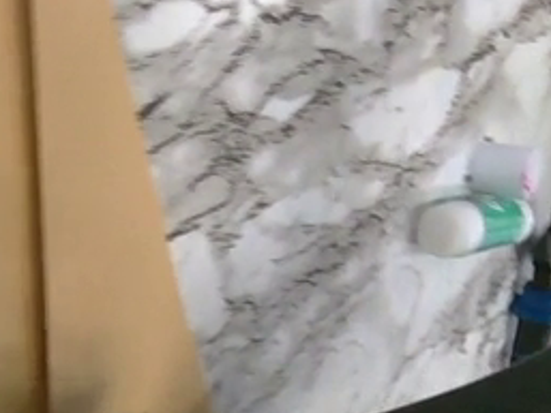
Compare the depth of the point at (307, 403) and the point at (185, 403). Which is farther?
A) the point at (185, 403)
B) the point at (307, 403)
Answer: B)
how far away is the point at (166, 18) from the camera in this shot
A) 164 mm
B) 372 mm
C) 560 mm
D) 247 mm
Answer: A)
does the point at (397, 170) sit closer to the lens than the point at (213, 274) does
A) Yes
B) No
Answer: B)
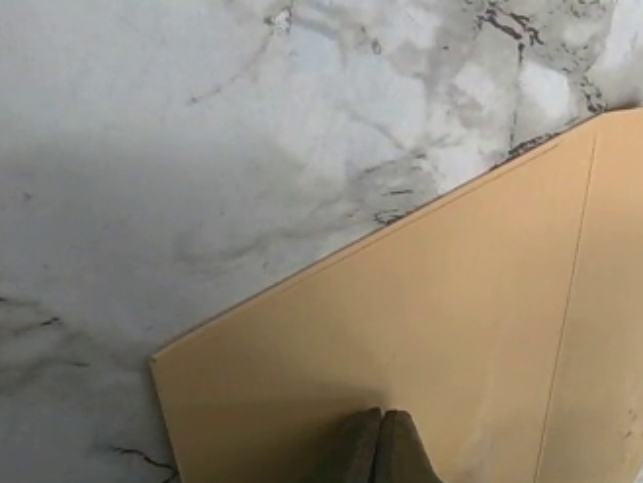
Compare the depth of the point at (464, 16) and the point at (585, 216). Which is farther?
A) the point at (585, 216)
B) the point at (464, 16)
Answer: A)
how far away is the point at (325, 118) from the camera in this shot
A) 110 mm
B) 188 mm
Answer: A)
does the point at (397, 368) sit closer to the lens than the point at (188, 143) does
A) No
B) Yes
Answer: A)
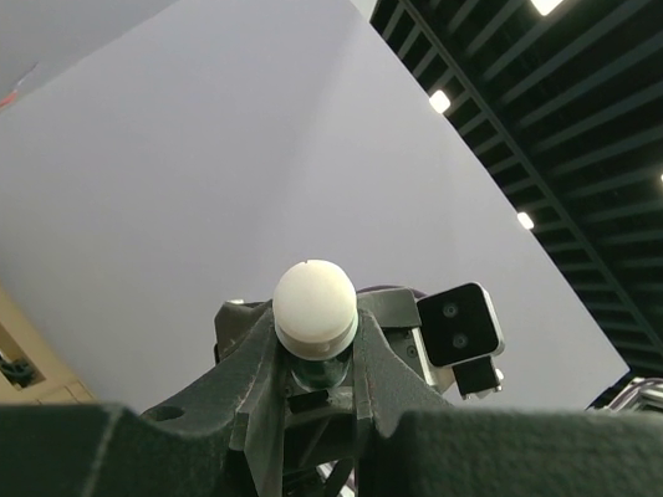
Compare the depth of the point at (501, 82) and the point at (125, 377). Which is farther?
A) the point at (501, 82)
B) the point at (125, 377)
Answer: A)
how far away is the point at (23, 138) from the camera in this shot
A) 1681 mm
B) 3623 mm
C) 7807 mm
D) 780 mm
Answer: D)
does the point at (479, 303) sit closer to the lens than the point at (264, 236) does
A) Yes
B) No
Answer: A)
